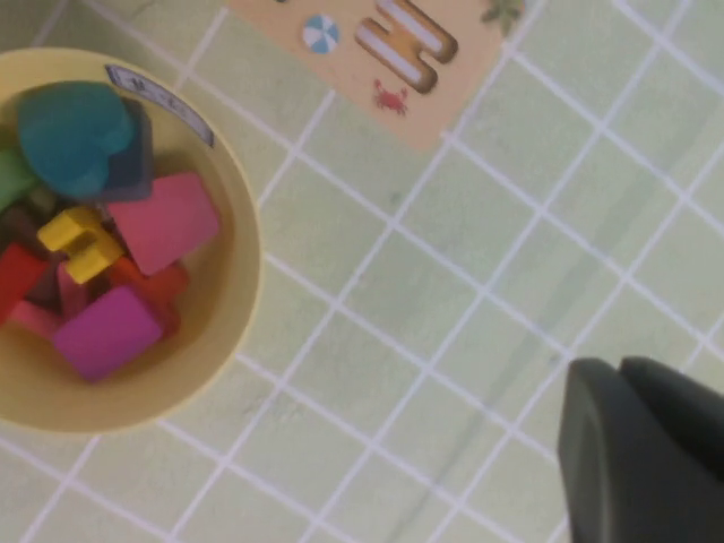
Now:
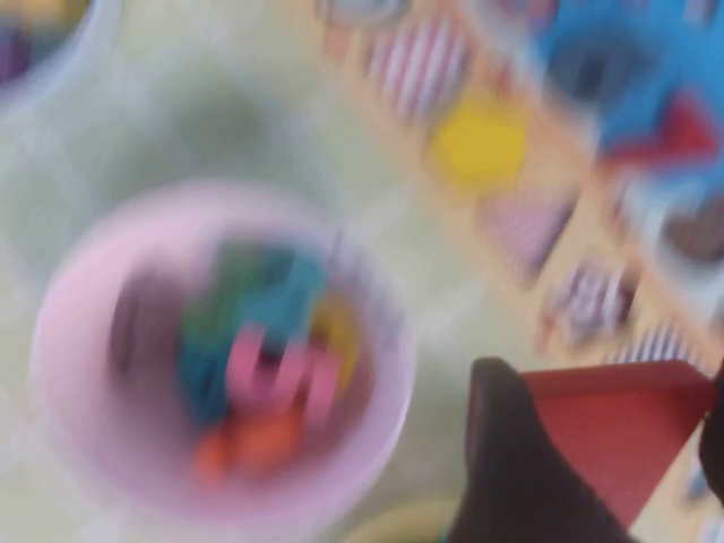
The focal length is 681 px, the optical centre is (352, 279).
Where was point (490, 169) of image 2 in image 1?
out of view
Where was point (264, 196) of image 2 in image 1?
out of view
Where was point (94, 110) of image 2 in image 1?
out of view
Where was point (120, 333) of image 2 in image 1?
out of view
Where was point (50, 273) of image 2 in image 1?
out of view
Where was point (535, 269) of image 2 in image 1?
out of view
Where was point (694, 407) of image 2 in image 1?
moved
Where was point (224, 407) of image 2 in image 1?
out of view
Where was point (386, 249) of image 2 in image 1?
out of view
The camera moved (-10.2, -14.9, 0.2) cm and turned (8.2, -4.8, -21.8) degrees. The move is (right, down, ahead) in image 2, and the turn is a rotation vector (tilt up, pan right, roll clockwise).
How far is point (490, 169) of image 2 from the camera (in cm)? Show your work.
In image 1: out of view, so can't triangulate
Depth by eye ≈ 26.2 cm
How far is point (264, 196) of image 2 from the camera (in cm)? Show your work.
In image 1: out of view, so can't triangulate
Depth by eye ≈ 26.8 cm
